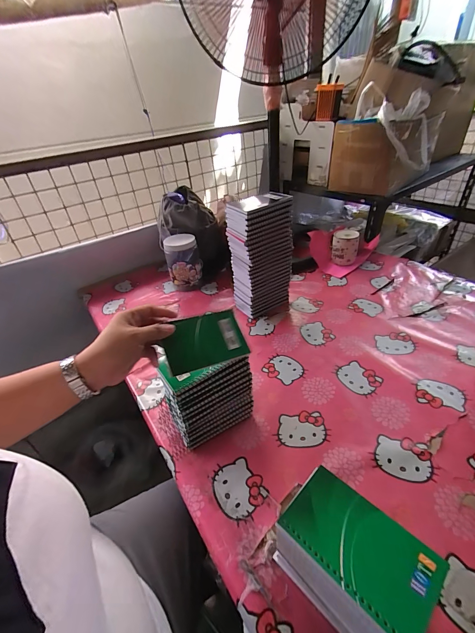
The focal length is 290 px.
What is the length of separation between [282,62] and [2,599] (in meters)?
1.02

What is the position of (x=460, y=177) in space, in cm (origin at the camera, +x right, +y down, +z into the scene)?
(114.8, -71.4, 150.0)

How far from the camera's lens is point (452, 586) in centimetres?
33.8

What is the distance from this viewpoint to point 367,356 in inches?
25.11

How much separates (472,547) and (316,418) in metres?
0.25

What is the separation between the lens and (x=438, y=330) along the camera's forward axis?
2.224ft

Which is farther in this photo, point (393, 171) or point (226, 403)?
point (393, 171)

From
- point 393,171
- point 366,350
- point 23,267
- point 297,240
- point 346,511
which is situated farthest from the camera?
point 297,240

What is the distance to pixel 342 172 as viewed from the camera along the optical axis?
102.7cm

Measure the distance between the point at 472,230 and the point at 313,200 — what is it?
0.95 m

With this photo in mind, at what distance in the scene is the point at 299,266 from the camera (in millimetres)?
961

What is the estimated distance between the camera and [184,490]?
0.45 m

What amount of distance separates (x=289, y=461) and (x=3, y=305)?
35.59 inches

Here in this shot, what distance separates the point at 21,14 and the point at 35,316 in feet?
4.40

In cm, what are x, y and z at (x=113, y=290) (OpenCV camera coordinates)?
(-40.8, -8.7, 96.3)

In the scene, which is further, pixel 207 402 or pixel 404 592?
pixel 207 402

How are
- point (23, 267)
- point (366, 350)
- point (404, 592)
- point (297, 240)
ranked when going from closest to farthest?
point (404, 592)
point (366, 350)
point (23, 267)
point (297, 240)

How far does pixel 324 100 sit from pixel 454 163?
660 mm

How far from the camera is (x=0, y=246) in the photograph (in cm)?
83.1

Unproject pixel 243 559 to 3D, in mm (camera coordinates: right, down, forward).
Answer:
(8, 311, 372)

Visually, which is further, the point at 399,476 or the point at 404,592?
the point at 399,476

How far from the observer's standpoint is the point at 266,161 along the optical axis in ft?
4.04

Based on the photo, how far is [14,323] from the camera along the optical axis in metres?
0.88
